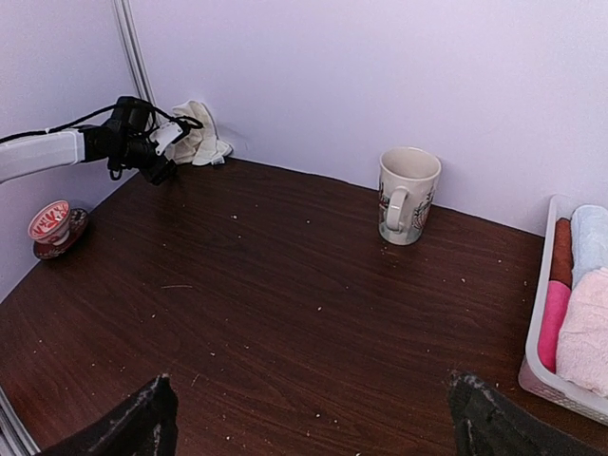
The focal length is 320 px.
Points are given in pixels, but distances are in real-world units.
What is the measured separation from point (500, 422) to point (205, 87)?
742 millimetres

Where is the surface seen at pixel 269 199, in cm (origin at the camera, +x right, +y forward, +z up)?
(-7.6, 62.1, 5.2)

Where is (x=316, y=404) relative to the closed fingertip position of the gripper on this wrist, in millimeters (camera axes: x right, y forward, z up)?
(8, 248, -155)

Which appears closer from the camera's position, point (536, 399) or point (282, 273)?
point (536, 399)

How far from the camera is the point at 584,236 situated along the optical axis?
34.2cm

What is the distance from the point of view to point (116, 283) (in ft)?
1.588

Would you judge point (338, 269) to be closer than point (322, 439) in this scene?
No

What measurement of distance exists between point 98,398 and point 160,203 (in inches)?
16.44

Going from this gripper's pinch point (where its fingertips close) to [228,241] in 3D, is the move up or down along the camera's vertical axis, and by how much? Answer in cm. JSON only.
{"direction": "up", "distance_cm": 2.7}

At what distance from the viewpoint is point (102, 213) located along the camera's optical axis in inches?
24.88

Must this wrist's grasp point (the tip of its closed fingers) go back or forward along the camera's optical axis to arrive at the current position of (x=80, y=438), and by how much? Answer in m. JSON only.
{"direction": "back", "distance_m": 0.042}

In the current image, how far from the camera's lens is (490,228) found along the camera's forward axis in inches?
20.67

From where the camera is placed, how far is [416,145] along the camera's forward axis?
1.718 feet

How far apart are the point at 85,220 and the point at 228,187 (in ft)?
1.112

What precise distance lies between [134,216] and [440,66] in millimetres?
637

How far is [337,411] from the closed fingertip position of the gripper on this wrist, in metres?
0.289

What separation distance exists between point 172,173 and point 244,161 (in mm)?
171

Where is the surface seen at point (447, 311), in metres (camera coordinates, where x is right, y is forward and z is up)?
(0.197, 0.417, -0.121)

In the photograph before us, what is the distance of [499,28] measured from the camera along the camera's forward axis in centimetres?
33.2

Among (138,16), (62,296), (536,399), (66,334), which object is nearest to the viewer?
(536,399)

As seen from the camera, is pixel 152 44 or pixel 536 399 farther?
pixel 152 44

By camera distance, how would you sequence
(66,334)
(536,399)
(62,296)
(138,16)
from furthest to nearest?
(138,16) → (62,296) → (66,334) → (536,399)

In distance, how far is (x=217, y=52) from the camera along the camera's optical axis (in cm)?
57.6

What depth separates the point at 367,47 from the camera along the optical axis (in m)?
0.449

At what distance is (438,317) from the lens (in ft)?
1.349

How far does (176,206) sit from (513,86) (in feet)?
2.115

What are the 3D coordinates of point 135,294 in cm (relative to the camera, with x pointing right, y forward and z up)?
(-28.4, 46.8, -11.2)
